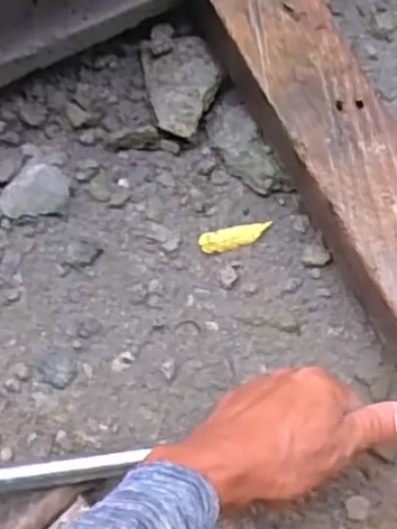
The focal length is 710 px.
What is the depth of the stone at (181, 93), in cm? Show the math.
Edges: (185, 36), (185, 138)
Actual size ≈ 8.1 cm
Size in pixels = 138 - 36 = 102 px
Depth = focal length · actual size / size in pixels = 710 · 8.1 / 102 = 56.4 cm
